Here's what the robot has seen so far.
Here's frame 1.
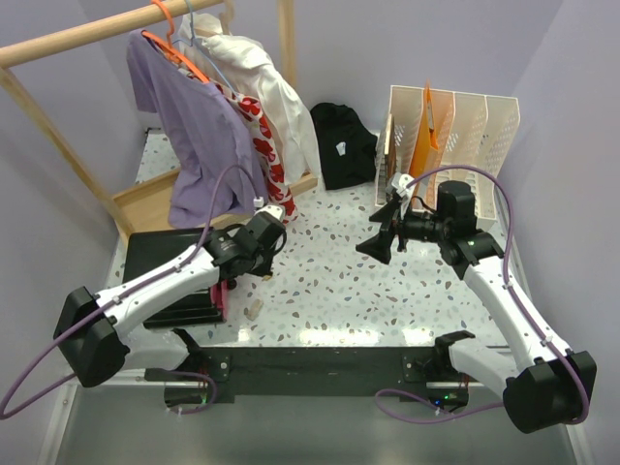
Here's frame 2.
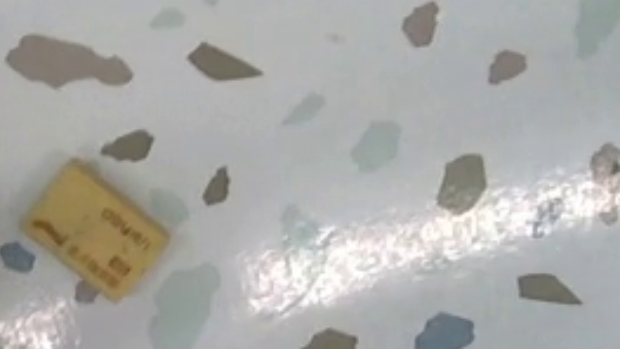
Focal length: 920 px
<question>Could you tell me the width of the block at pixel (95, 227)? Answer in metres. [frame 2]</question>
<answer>around 0.023 m</answer>
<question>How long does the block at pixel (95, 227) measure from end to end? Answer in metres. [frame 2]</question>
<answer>around 0.032 m</answer>
